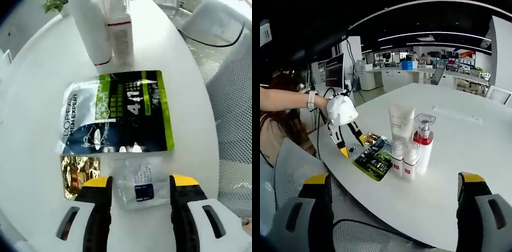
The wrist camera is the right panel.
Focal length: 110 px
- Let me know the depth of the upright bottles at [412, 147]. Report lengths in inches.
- 8 in
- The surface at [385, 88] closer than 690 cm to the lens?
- Yes
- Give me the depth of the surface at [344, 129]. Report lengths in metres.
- 0.50 m
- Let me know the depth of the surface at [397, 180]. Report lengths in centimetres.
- 26 cm
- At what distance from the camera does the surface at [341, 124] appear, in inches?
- 10 in
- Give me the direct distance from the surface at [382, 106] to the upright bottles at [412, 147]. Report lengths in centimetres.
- 52 cm
